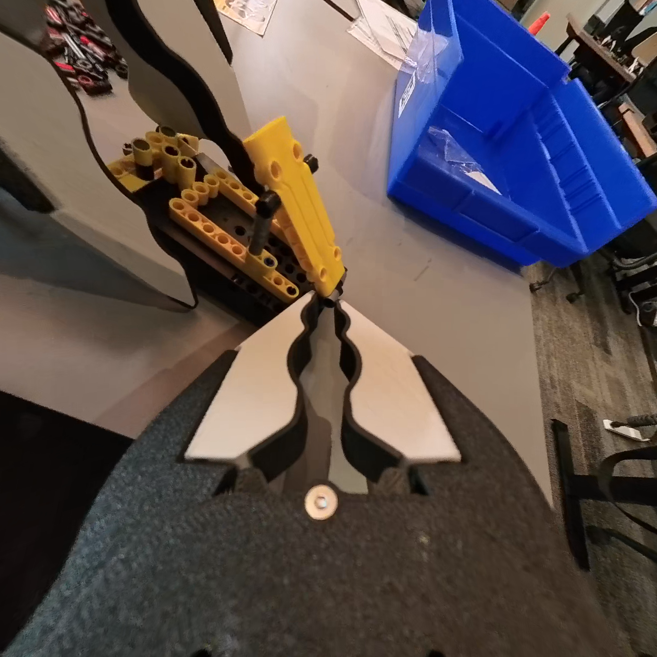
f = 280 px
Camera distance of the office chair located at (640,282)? About 217.1 centimeters.
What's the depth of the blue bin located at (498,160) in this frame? About 40.6 centimeters.
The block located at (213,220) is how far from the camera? About 13.9 centimeters.
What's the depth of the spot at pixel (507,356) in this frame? About 23.8 centimeters.
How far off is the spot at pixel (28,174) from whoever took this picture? About 7.7 centimeters.
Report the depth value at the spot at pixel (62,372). About 11.7 centimeters.
